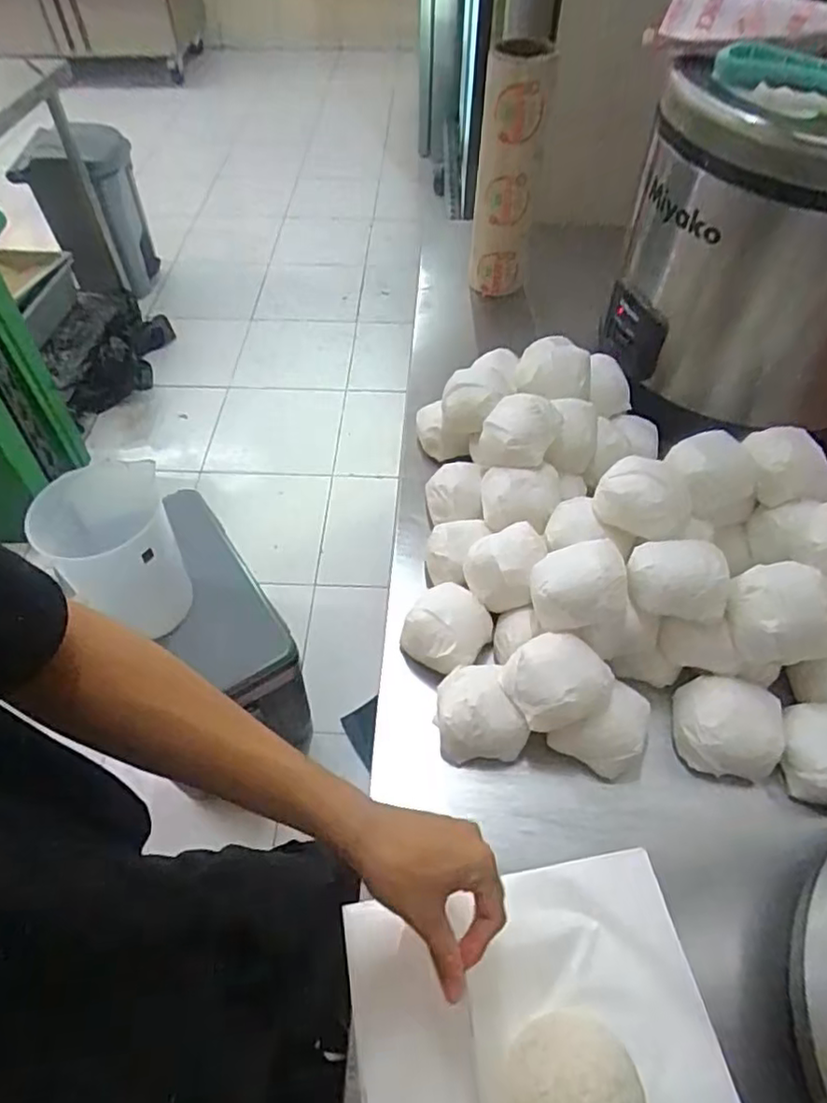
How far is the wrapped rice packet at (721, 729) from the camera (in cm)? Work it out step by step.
Edges: (672, 729), (784, 729)
True size: about 10.1 cm
Apparent size = 784 - 672 = 112 px
Focal length: about 640 px
Depth = focal length * true size / apparent size = 640 * 10.1 / 112 = 57.7 cm
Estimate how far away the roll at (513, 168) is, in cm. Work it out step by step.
Edges: (526, 37), (496, 296)
True size: about 37.0 cm
Apparent size = sqrt((526 - 496)^2 + (296 - 37)^2) = 261 px
Depth = focal length * true size / apparent size = 640 * 37.0 / 261 = 90.7 cm
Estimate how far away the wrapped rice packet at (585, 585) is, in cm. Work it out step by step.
Edges: (529, 584), (627, 584)
True size: about 8.8 cm
Apparent size = 627 - 529 = 98 px
Depth = focal length * true size / apparent size = 640 * 8.8 / 98 = 57.5 cm
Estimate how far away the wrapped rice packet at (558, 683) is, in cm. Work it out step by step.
Edges: (516, 707), (596, 654)
True size: about 8.5 cm
Apparent size = sqrt((596 - 516)^2 + (707 - 654)^2) = 96 px
Depth = focal length * true size / apparent size = 640 * 8.5 / 96 = 56.7 cm
